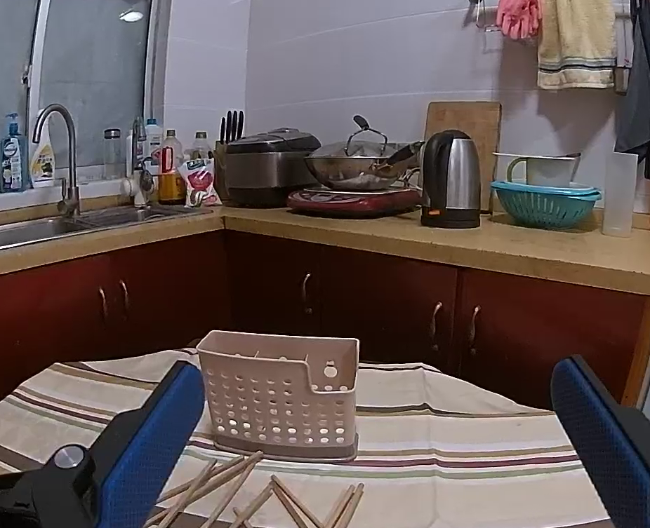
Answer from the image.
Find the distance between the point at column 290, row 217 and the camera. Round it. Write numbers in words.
One hundred seventeen centimetres.
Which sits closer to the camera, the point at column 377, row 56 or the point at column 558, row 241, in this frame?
The point at column 558, row 241.
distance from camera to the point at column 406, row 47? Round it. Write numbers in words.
One hundred thirty-six centimetres.
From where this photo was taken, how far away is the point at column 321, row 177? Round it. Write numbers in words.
One hundred twenty-three centimetres.
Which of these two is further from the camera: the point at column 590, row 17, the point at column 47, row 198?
The point at column 47, row 198.
